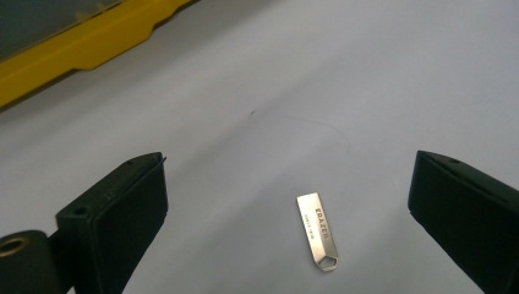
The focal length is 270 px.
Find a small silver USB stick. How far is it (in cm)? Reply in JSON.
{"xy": [317, 232], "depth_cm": 13.7}
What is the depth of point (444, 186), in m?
0.077
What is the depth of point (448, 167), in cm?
7.7
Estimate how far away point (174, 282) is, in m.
0.130
